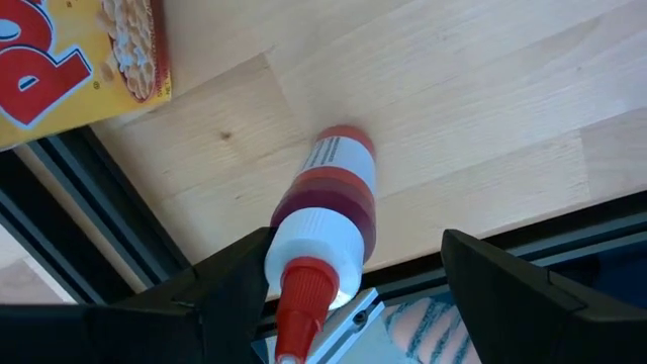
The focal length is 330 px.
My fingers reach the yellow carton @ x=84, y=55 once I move 92 mm to the left, 59 mm up and 22 mm forward.
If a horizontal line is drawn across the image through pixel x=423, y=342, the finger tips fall above it.
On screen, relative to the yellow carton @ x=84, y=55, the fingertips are lower.
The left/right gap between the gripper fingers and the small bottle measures 11 mm to the left.
